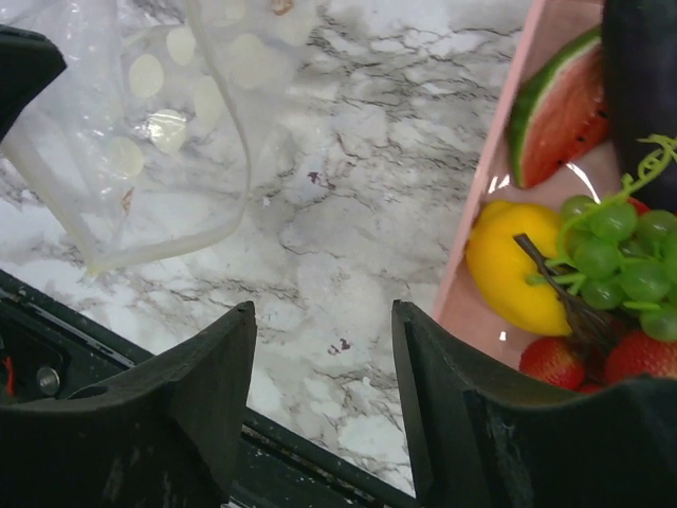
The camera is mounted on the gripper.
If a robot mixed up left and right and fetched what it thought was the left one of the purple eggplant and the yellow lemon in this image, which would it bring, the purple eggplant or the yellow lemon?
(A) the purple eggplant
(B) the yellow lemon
A
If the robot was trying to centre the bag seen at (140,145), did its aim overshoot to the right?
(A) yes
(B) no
A
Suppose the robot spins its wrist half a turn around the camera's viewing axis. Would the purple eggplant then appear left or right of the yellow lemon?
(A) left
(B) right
A
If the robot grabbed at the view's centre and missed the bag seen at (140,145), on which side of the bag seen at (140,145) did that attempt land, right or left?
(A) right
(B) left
A
